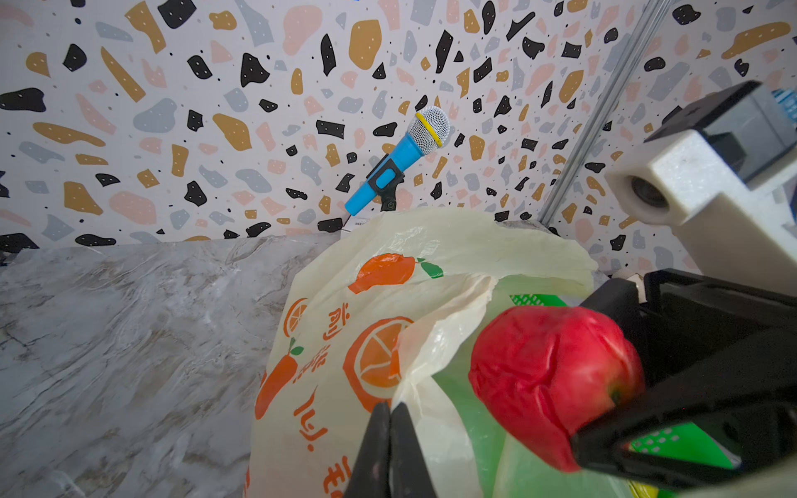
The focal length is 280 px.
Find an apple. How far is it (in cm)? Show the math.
Location: (553, 378)
Opposite edges: (507, 431), (598, 313)
Span in the image = sqrt((598 - 507)^2 + (431 - 313)^2) = 149 px
Physical span: about 6.5 cm
Distance = focal length * physical span / span in the image = 280 * 6.5 / 149 = 12.2 cm
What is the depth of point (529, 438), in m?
0.125
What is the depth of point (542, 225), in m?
0.846
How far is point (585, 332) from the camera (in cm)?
11.8
